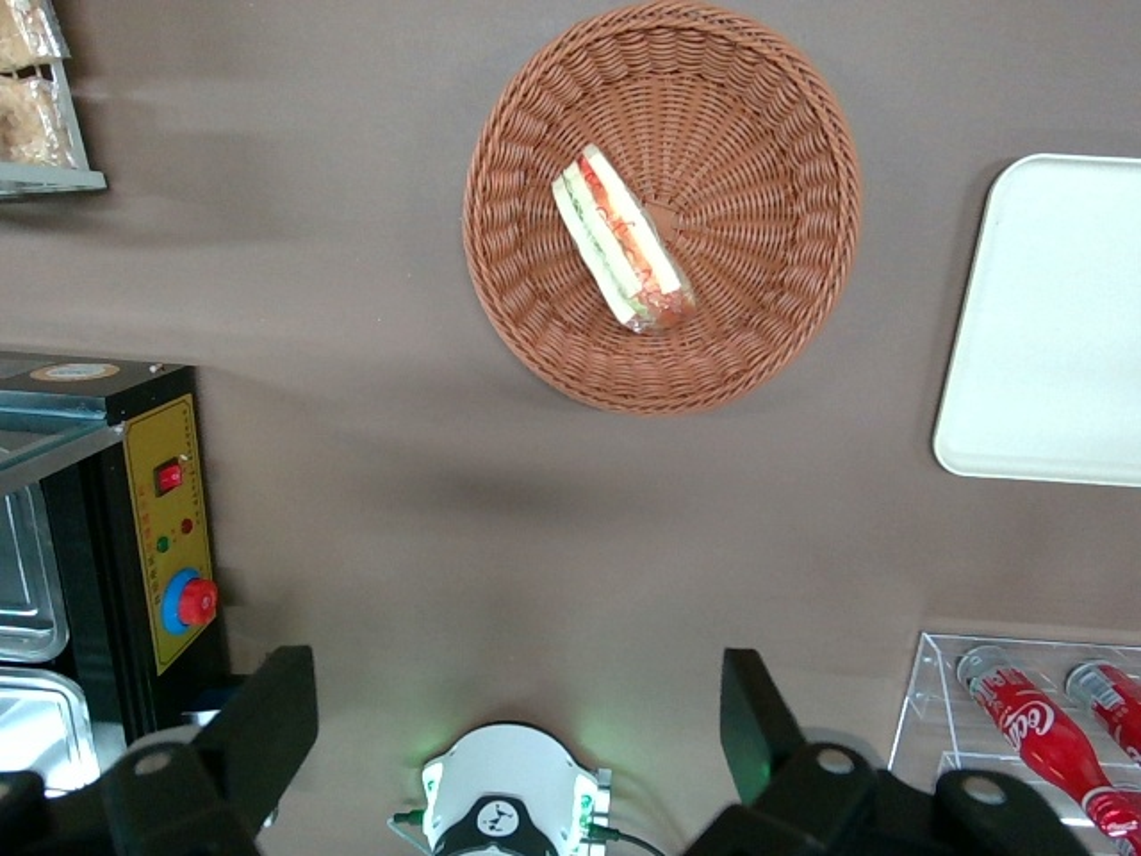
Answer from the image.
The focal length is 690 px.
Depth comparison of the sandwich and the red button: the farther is the red button.
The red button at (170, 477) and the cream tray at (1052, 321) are 0.755 m apart.
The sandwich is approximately 0.052 m in width.
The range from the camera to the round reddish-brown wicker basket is 0.544 m.
